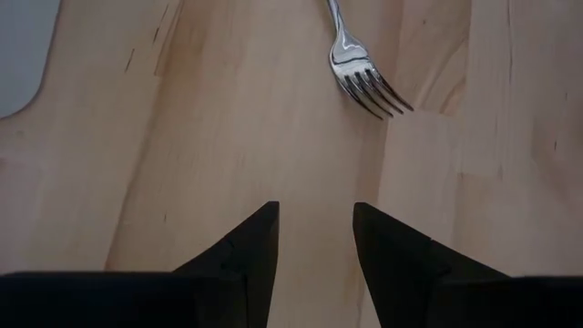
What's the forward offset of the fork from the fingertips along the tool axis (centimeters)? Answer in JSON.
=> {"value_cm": 9.1}
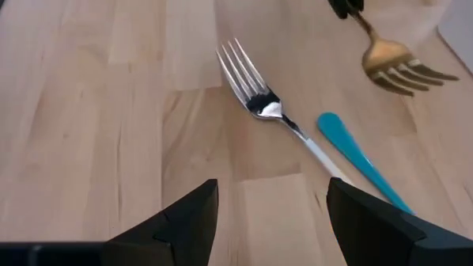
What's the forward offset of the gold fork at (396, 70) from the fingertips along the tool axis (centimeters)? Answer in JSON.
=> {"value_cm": 12.7}
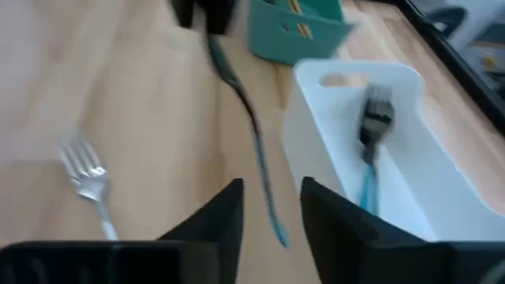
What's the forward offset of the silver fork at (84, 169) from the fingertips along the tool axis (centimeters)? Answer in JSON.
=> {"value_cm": 10.1}
